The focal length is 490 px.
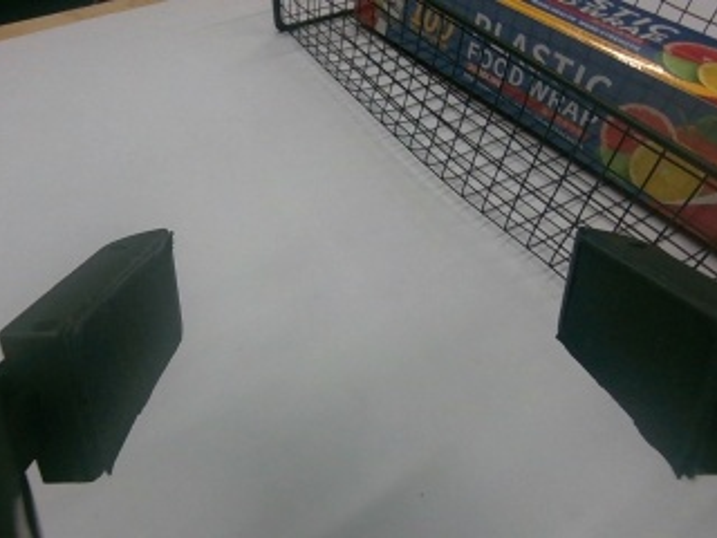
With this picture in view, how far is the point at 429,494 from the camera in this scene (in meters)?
0.150

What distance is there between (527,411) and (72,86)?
1.035 ft

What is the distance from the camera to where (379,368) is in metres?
0.177

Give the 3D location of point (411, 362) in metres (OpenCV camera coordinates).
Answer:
(0.019, 0.034, 0.179)

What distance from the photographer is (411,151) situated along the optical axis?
253 millimetres

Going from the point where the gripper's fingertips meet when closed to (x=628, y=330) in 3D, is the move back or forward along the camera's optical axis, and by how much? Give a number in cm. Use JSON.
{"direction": "back", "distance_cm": 2.2}

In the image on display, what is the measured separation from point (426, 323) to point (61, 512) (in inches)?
5.35

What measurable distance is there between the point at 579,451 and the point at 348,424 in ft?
0.247

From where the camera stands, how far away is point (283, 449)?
0.515ft

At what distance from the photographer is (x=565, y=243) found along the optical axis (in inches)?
8.67

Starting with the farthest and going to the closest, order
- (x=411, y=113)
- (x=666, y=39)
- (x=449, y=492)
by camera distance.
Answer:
1. (x=411, y=113)
2. (x=666, y=39)
3. (x=449, y=492)

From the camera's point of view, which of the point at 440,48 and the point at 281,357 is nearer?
the point at 281,357

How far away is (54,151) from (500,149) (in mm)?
239

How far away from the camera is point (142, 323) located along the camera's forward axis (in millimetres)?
82

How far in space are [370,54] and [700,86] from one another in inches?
7.65

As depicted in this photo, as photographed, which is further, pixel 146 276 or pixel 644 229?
pixel 644 229

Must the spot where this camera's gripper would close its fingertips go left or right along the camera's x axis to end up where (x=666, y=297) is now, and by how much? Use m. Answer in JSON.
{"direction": "right", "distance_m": 0.047}

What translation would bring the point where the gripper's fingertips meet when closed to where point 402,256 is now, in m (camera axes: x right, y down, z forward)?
(0.018, -0.001, 0.104)

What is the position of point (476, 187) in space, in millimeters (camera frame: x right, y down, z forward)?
(58, -40, 243)

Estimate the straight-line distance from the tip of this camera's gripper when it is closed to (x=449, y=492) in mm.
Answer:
89

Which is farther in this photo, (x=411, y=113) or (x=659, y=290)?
(x=411, y=113)

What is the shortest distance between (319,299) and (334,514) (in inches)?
3.16

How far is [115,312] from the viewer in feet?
0.240

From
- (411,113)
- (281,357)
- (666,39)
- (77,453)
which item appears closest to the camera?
(77,453)

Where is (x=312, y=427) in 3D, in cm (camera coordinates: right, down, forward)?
(-1.5, 5.3, 16.2)

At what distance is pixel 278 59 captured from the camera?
0.322 m

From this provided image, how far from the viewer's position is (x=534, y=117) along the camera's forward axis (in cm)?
25.9
